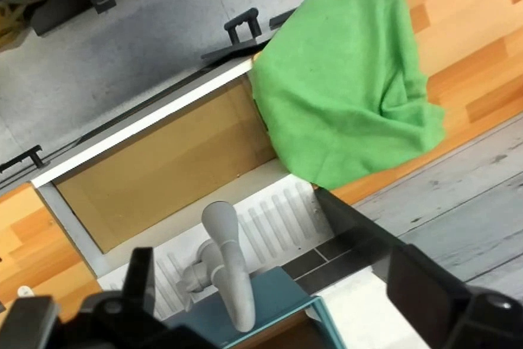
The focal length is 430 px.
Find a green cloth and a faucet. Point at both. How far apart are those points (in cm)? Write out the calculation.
Green cloth: pixel (354, 122), depth ≈ 55.7 cm
Faucet: pixel (209, 268), depth ≈ 57.3 cm
Gap in the image plane ≈ 26.6 cm
Depth gap = 57.3 − 55.7 = 1.6 cm
Straight-line distance = √(gap in the image plane² + depth gap²) = √(26.6² + 1.6²) = 26.6 cm
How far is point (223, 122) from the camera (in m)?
0.661
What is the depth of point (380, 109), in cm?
55.8
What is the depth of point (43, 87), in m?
1.062
